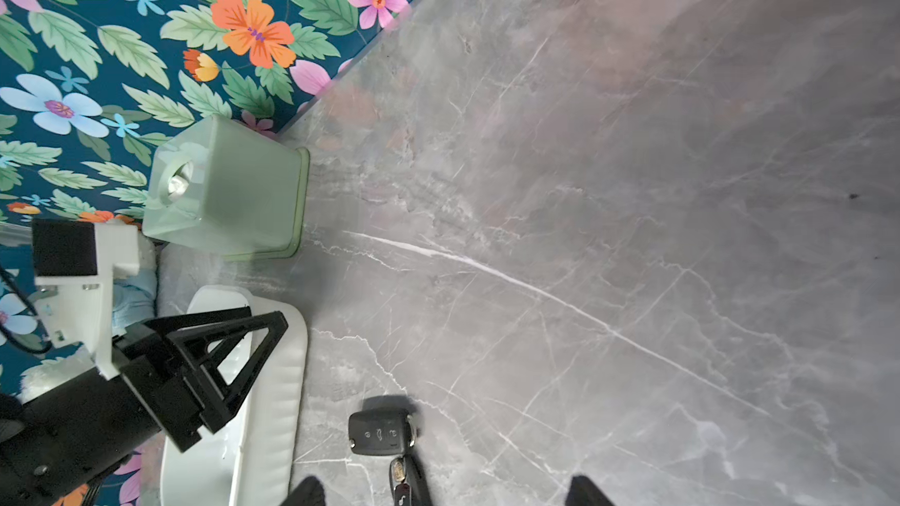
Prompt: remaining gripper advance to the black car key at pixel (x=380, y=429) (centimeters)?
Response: 14.2 cm

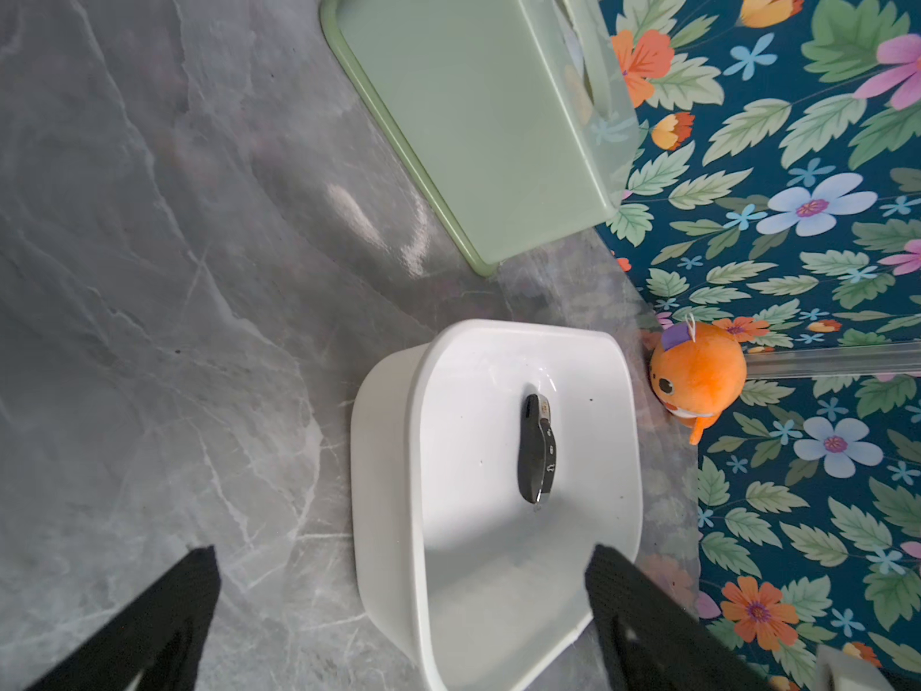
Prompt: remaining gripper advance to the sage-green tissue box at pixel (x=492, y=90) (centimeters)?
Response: 17.7 cm

